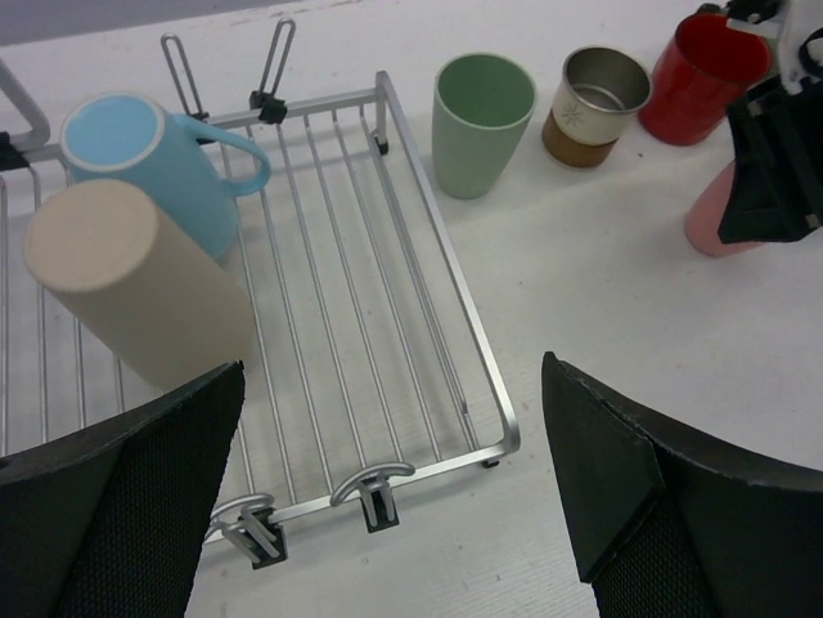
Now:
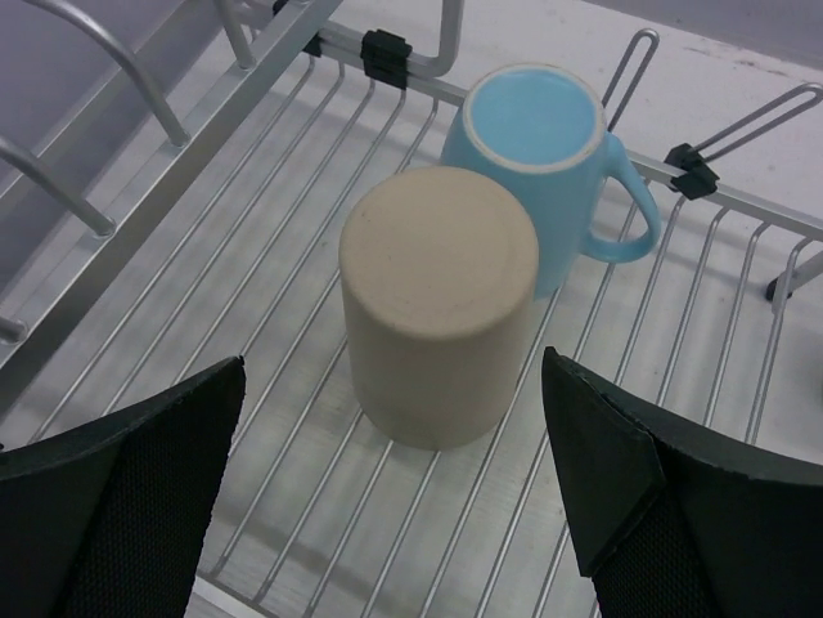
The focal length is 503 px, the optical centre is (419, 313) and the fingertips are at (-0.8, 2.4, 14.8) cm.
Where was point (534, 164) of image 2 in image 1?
[132, 158]
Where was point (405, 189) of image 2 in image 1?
[51, 218]
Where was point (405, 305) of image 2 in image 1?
[88, 274]
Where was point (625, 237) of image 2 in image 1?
[262, 173]
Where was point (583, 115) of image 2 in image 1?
[144, 112]
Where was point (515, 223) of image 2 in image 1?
[129, 195]
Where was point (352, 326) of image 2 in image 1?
[73, 309]
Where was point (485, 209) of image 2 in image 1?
[107, 198]
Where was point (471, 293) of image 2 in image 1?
[124, 247]
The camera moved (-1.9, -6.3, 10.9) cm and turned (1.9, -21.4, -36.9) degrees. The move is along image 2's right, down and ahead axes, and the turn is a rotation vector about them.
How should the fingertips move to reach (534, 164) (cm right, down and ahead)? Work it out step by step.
Match in image 1: (132, 158)
Lens distortion: small
Corrected for the turn = (132, 158) rotated by (-1.9, 21.4, 36.9) degrees = (461, 116)
Disparity in x = 461 - 534 = -73 px
Pixels from centre = 461 - 419 = 42 px
Depth = (focal length * move right - pixels from centre * move ahead) / disparity = (503 * (-1.9) - 42 * 10.9) / (-73) = (-955.7 - 457.8) / (-73) = -1413.5 / (-73) = 19.4 cm
Right of the camera = (x - centre x) * depth / focal length = (534 - 419) * 19.4 / 503 = 4.4 cm
Down from the camera = (y - centre y) * depth / focal length = (164 - 313) * 19.4 / 503 = -5.7 cm
From the fingertips = (right, down, depth) - fingertips = (4.4, -5.7, 19.4) - (-0.8, 2.4, 14.8) = (5.2, -8.1, 4.6) cm
Between the fingers? no
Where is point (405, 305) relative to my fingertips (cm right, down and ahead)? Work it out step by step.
Match in image 1: (88, 274)
Lens distortion: small
Corrected for the turn = (88, 274) rotated by (-1.9, 21.4, 36.9) degrees = (372, 183)
Disparity in y = 183 - 305 = -122 px
Pixels from centre = 183 - 313 = -130 px
Depth = (focal length * move down - pixels from centre * move ahead) / disparity = (503 * (-6.3) - (-130) * 10.9) / (-122) = (-3168.9 - (-1417)) / (-122) = -1751.9 / (-122) = 14.4 cm
Right of the camera = (x - centre x) * depth / focal length = (405 - 419) * 14.4 / 503 = -0.4 cm
Down from the camera = (y - centre y) * depth / focal length = (305 - 313) * 14.4 / 503 = -0.2 cm
From the fingertips = (right, down, depth) - fingertips = (-0.4, -0.2, 14.4) - (-0.8, 2.4, 14.8) = (0.4, -2.6, -0.4) cm
Between the fingers? no
